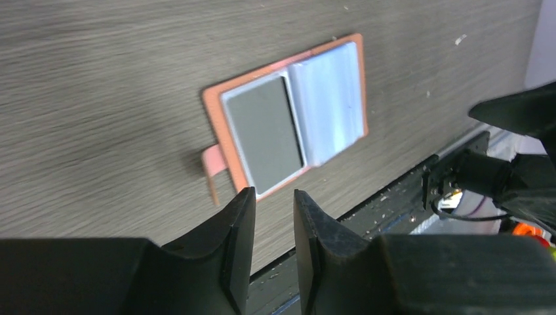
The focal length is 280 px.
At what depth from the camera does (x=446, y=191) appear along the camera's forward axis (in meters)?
0.462

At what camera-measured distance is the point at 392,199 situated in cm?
38.7

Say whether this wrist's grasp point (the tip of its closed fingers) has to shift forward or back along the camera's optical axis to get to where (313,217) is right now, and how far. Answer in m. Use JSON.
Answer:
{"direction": "back", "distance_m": 0.050}

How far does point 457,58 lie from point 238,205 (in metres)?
0.403

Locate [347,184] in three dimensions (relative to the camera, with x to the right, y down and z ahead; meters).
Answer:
(0.079, 0.029, 0.320)

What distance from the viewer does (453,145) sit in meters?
0.449

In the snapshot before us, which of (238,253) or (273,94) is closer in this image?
(238,253)

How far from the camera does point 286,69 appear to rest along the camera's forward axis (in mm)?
226

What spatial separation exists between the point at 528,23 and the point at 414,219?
401 millimetres

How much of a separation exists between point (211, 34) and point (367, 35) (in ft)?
0.522

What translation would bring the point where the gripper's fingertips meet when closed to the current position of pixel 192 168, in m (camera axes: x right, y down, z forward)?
(-0.059, -0.011, 0.058)

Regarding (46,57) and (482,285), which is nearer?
(482,285)

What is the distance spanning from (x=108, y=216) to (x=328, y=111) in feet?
0.628

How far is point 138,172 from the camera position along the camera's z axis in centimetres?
18.6

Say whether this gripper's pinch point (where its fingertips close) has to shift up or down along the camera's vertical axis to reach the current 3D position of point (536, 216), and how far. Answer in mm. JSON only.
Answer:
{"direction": "down", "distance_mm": 57}

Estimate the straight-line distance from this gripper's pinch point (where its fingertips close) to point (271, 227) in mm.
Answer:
130

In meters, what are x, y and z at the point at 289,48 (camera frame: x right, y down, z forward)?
(0.009, -0.087, 0.226)

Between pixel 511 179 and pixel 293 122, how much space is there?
35.3 centimetres

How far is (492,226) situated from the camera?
71.4cm

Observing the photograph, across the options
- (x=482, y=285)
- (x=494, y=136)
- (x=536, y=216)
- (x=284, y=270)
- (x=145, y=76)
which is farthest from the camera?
(x=494, y=136)

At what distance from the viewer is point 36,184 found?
0.156 meters

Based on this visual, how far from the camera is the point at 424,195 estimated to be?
1.412 ft

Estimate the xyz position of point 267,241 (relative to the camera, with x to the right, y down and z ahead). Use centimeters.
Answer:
(-1.0, 8.0, 27.3)

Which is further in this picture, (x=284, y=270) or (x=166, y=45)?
(x=284, y=270)

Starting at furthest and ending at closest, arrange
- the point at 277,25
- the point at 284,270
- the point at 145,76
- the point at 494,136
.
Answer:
the point at 494,136
the point at 284,270
the point at 277,25
the point at 145,76

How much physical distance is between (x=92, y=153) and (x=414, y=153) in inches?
14.63

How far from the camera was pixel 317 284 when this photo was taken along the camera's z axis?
6.6 centimetres
